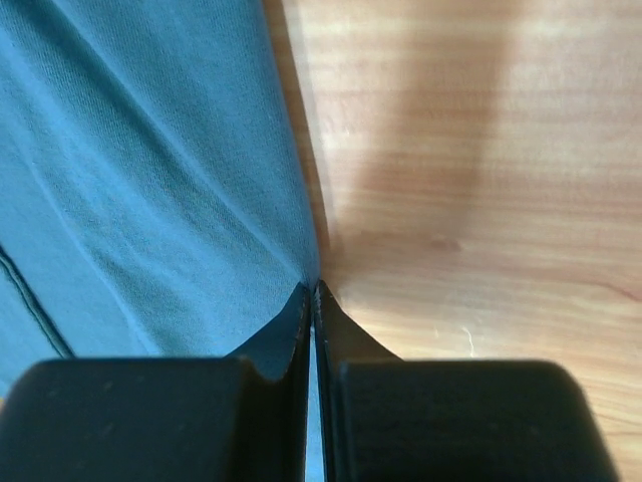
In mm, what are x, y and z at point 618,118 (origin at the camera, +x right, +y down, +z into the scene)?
(71, -28, 90)

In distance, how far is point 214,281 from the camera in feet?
0.516

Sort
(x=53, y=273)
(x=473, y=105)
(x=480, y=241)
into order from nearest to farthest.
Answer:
(x=473, y=105) < (x=480, y=241) < (x=53, y=273)

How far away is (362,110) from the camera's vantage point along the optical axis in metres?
0.107

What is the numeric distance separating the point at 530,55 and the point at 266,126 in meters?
0.070

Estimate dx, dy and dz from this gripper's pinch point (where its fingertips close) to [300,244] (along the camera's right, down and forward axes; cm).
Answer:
(-0.5, -1.8, -1.4)

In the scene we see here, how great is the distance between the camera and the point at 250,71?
0.355ft

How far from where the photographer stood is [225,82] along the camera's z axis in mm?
112

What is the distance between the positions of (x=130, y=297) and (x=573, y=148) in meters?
0.175

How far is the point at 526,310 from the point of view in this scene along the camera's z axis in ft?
0.419

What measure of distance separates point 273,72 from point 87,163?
0.268ft

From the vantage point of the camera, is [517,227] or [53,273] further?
[53,273]

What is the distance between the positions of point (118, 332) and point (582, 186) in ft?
0.702

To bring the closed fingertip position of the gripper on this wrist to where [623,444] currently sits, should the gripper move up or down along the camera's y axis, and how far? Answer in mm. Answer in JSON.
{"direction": "down", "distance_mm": 58}

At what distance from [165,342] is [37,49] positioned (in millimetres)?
129

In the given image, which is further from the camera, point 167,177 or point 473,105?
point 167,177

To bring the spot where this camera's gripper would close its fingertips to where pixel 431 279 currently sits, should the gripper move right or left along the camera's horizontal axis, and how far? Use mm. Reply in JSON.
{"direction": "right", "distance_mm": 40}

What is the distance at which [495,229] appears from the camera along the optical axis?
0.377 ft

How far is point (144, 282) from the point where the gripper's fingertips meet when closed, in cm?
7.7

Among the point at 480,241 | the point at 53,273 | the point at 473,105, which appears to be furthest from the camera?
the point at 53,273

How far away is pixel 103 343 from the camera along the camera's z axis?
0.707 feet

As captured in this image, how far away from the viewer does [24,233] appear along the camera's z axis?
0.180 metres

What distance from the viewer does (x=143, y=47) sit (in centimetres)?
11.3

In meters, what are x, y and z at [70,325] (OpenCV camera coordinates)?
(-0.137, 0.048, 0.214)

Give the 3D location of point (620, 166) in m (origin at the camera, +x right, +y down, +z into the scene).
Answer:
(0.076, -0.018, 0.096)
